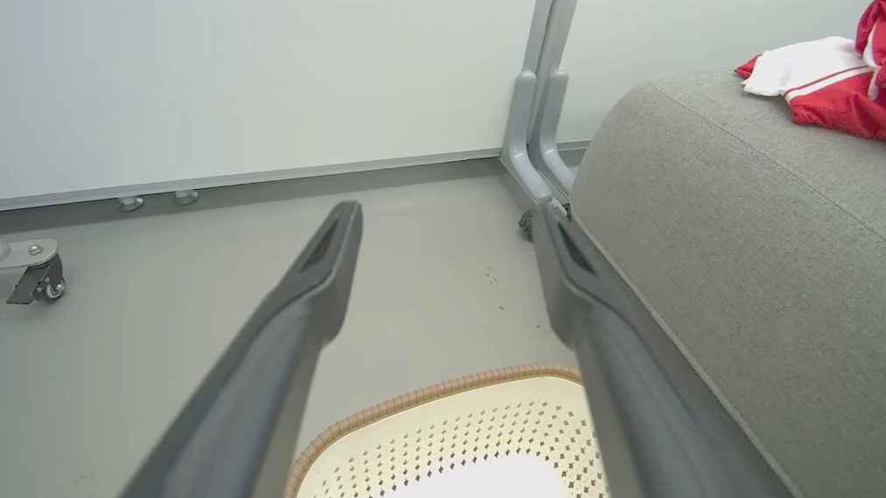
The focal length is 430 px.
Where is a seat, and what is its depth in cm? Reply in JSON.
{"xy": [794, 237], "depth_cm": 35.7}
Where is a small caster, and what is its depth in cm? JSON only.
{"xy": [129, 202], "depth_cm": 70.8}
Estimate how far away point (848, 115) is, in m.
0.38
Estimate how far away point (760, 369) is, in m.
0.38
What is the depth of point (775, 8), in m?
0.85
